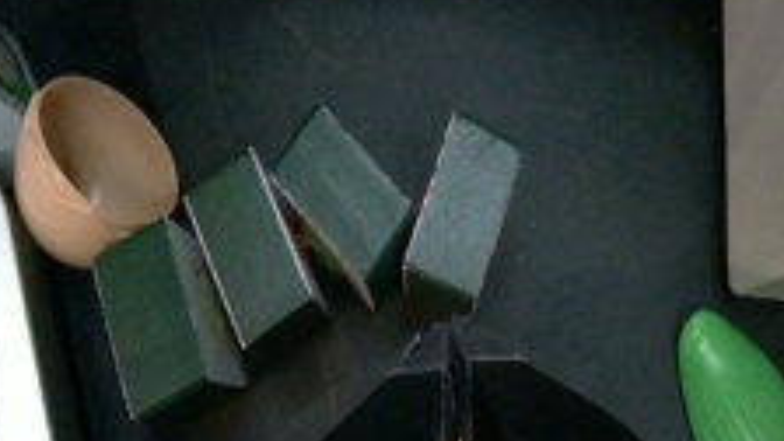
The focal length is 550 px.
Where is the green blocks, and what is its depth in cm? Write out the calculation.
Position in the image: (285, 229)
Edges: (208, 268), (287, 232)
Span in the image = √((287 − 208)² + (268 − 232)²) = 87 px
Actual span ≈ 2.2 cm
Depth = focal length × actual span / span in the image = 550 × 2.2 / 87 = 13.9 cm
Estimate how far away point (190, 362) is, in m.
0.14
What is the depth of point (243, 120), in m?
0.19
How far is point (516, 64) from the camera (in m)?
0.19
